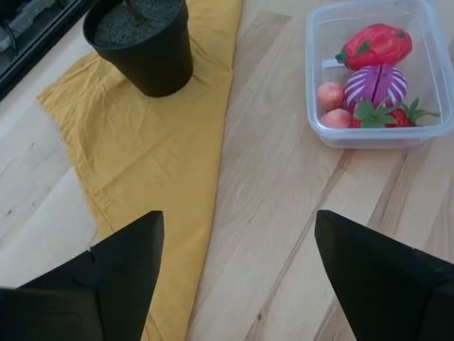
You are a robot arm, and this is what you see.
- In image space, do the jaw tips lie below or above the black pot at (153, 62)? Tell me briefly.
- The jaw tips appear below the black pot at (153, 62) in the picture.
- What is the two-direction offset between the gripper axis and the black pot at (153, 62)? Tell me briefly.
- It's 3.0 inches to the left and 2.2 inches up.
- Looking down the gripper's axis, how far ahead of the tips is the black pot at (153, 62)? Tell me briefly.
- The black pot at (153, 62) is 10.2 inches ahead.
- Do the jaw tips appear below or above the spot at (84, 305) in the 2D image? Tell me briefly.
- In the 2D image, the jaw tips are above the spot at (84, 305).
